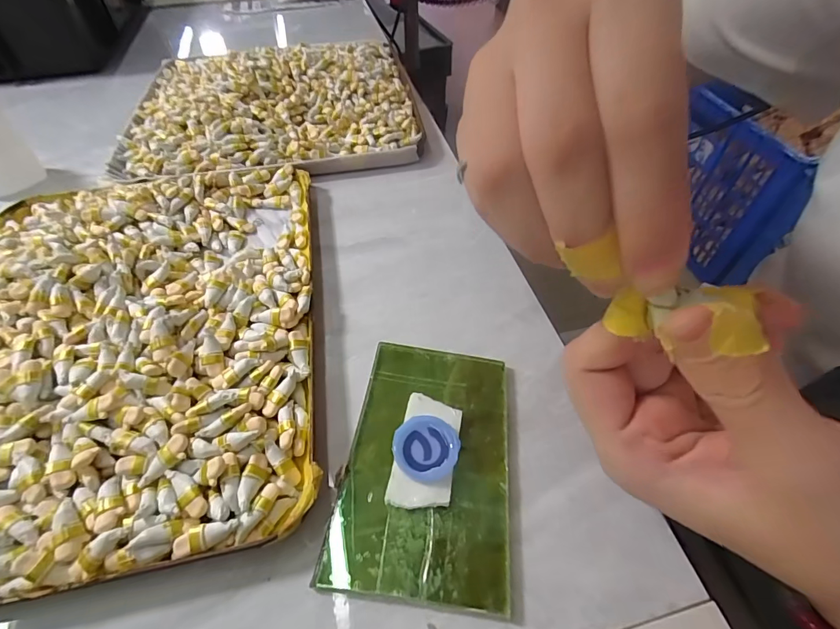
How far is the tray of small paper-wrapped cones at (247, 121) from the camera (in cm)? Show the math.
Edge pixels: (117, 139), (424, 127)
Real size ≈ 27.3 cm
Size in pixels = √((424 − 117)² + (139 − 127)²) = 307 px
Focal length ≈ 410 px
Distance from the camera = focal length × real size ÷ size in pixels = 410 × 27.3 ÷ 307 = 36.5 cm
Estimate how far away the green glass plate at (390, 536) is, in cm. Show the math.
Edge pixels: (411, 347), (411, 603)
Real size ≈ 10.8 cm
Size in pixels = 603 − 347 = 256 px
Distance from the camera = focal length × real size ÷ size in pixels = 410 × 10.8 ÷ 256 = 17.3 cm
